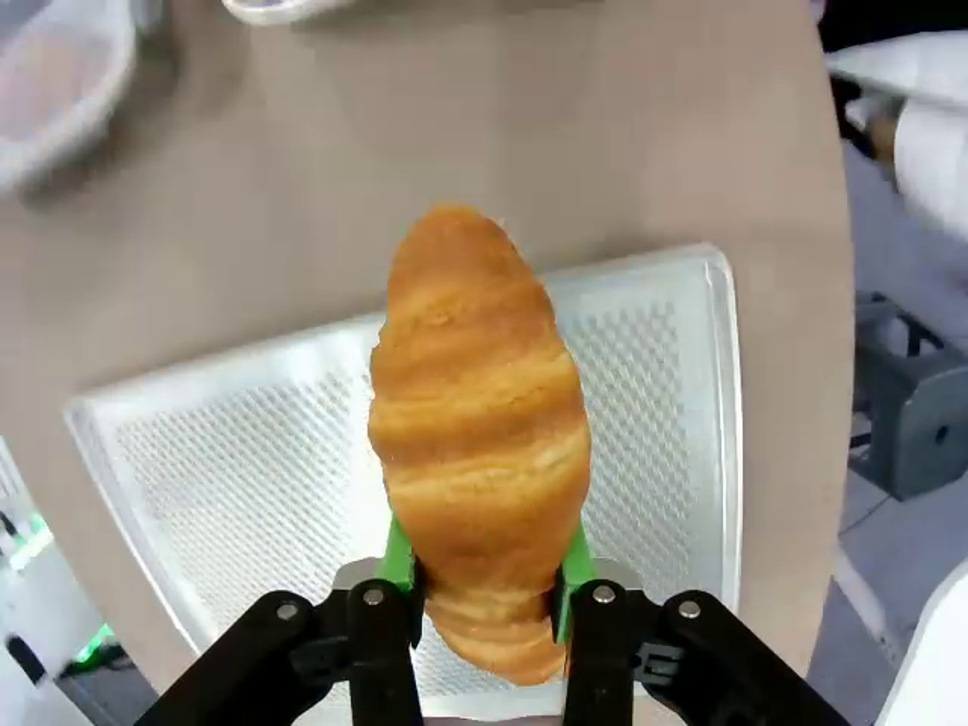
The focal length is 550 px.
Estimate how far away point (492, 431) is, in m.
0.110
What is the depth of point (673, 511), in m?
0.306
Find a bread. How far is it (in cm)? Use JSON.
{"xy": [483, 439], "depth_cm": 11.0}
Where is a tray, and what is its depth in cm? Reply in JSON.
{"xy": [229, 454], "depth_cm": 30.3}
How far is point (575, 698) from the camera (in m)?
0.077
